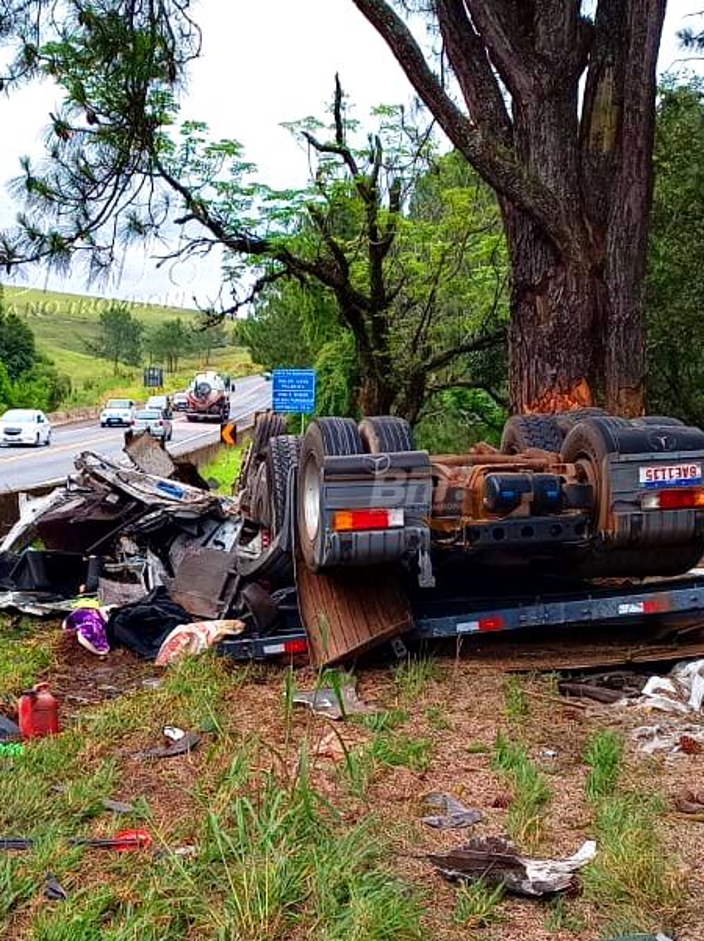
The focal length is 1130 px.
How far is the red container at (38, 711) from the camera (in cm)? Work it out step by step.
Endpoints: (38, 684), (38, 738)
Real span ≈ 28.7 cm
Span in the image = 738 − 684 = 54 px
Distance = focal length × real span ÷ span in the image = 1130 × 28.7 ÷ 54 = 600.6 cm
